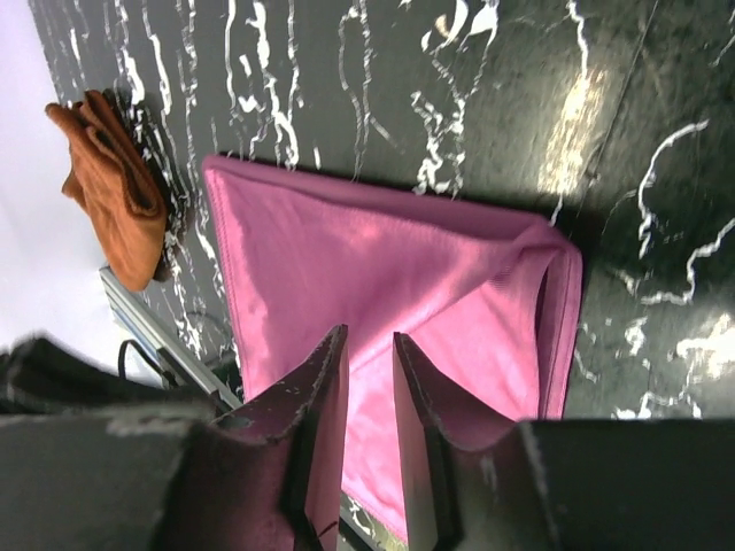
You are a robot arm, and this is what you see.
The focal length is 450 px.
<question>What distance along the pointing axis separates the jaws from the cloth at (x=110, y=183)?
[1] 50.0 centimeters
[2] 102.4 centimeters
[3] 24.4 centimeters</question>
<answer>3</answer>
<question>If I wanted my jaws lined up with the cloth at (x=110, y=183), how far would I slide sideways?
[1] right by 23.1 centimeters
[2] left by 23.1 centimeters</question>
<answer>2</answer>
